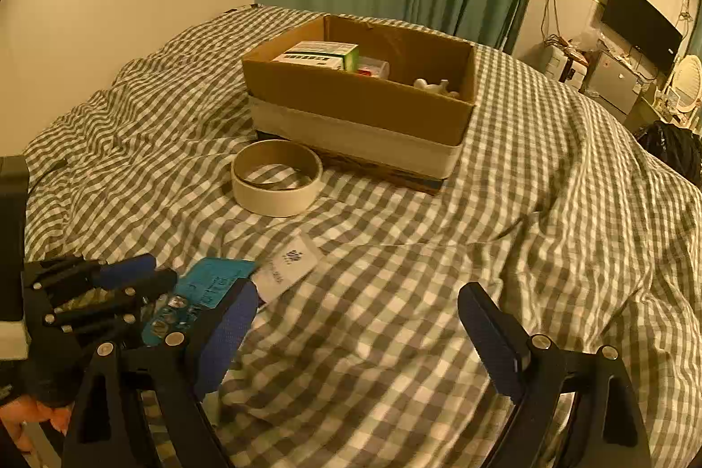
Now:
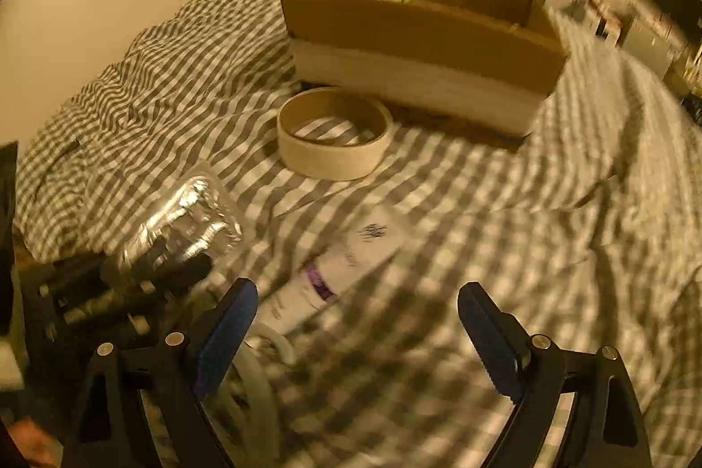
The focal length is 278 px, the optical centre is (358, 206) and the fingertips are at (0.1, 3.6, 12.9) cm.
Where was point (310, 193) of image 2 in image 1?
[253, 226]
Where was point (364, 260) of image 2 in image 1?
[286, 278]
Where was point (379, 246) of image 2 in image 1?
[296, 268]
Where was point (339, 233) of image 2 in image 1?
[269, 257]
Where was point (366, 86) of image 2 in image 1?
[307, 138]
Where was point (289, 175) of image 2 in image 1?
[239, 211]
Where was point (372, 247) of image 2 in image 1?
[291, 268]
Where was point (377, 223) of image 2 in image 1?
[296, 250]
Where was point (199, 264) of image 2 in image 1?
[167, 276]
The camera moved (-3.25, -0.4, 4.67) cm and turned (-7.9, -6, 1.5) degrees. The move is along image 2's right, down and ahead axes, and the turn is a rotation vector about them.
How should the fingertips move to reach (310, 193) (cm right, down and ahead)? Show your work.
Match in image 1: (253, 226)
Lens distortion: too large to triangulate
Estimated depth: about 19.0 cm
Right of the camera = (x - centre x) * depth / focal length = (310 - 358) * 19.0 / 278 = -3.3 cm
Down from the camera = (y - centre y) * depth / focal length = (193 - 206) * 19.0 / 278 = -0.9 cm
From the fingertips = (right, down, depth) - fingertips = (-3.3, -0.9, 19.0) - (0.1, 3.6, 12.9) = (-3.4, -4.5, 6.1) cm
Between the fingers? no
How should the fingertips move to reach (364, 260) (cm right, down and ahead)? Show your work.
Match in image 1: (286, 278)
Lens distortion: too large to triangulate
Estimated depth: about 13.5 cm
Right of the camera = (x - centre x) * depth / focal length = (364 - 358) * 13.5 / 278 = 0.3 cm
Down from the camera = (y - centre y) * depth / focal length = (260 - 206) * 13.5 / 278 = 2.6 cm
From the fingertips = (right, down, depth) - fingertips = (0.3, 2.6, 13.5) - (0.1, 3.6, 12.9) = (0.2, -1.0, 0.6) cm
Between the fingers? maybe
